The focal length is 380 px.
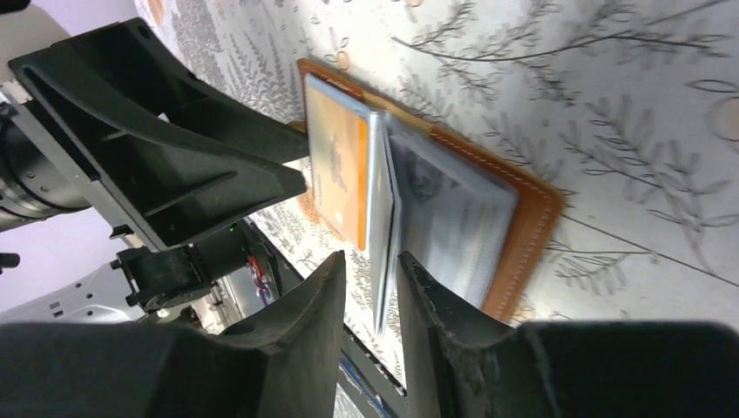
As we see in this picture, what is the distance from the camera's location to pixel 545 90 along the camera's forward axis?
110mm

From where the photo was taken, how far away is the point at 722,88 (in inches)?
3.13

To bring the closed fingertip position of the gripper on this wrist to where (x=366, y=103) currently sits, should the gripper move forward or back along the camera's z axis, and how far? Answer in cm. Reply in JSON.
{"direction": "forward", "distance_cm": 2.8}

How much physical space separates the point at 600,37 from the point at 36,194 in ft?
0.83

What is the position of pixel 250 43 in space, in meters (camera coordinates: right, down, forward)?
(-0.087, -0.120, 0.265)

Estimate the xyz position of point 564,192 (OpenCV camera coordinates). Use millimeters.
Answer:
(60, -7, 118)

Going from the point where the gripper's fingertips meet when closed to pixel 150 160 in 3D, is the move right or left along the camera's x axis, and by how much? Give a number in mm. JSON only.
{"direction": "left", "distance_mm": 106}

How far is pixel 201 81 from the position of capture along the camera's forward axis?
0.22 meters

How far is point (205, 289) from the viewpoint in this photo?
0.47 meters

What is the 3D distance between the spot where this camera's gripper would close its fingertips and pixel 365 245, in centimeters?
7.1

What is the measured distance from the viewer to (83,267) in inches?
26.58

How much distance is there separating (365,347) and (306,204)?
0.431 ft

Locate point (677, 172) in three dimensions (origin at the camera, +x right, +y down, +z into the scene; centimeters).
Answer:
(7.5, -1.0, 9.2)

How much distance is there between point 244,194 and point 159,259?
1.025 ft

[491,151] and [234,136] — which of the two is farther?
[234,136]

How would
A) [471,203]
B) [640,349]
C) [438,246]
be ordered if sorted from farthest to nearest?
1. [438,246]
2. [471,203]
3. [640,349]

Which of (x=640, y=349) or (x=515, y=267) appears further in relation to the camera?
(x=515, y=267)

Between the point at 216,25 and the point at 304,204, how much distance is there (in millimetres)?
164

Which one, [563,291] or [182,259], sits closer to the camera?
[563,291]

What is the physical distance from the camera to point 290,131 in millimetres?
230

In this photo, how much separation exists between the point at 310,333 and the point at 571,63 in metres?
0.10

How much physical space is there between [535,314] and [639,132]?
0.08m

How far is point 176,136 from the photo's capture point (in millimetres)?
172

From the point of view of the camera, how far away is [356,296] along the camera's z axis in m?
0.29

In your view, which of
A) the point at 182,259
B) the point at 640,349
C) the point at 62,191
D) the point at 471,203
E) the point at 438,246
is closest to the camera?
the point at 640,349

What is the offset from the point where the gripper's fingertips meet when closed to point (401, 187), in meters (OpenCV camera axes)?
(0.014, -0.030, 0.023)

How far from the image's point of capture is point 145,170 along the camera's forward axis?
182 millimetres
